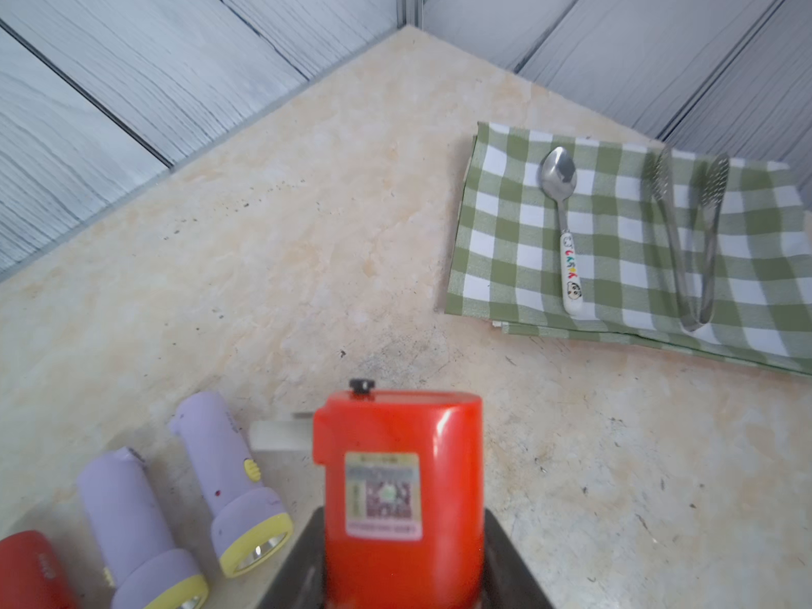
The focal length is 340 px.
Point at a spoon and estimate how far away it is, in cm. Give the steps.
Pixel: (556, 174)
Edge pixels: (556, 148), (564, 308)
Span in the image = sqrt((564 - 556)^2 + (308 - 148)^2) = 160 px
Physical span: about 14.8 cm
Depth = focal length * physical span / span in the image = 340 * 14.8 / 160 = 31.4 cm
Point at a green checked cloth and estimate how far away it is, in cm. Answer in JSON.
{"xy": [776, 326], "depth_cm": 26.7}
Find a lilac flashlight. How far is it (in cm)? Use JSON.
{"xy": [118, 516], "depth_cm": 21.5}
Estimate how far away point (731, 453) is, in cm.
24.6
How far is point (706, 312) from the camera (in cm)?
27.2
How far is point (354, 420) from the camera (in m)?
0.07
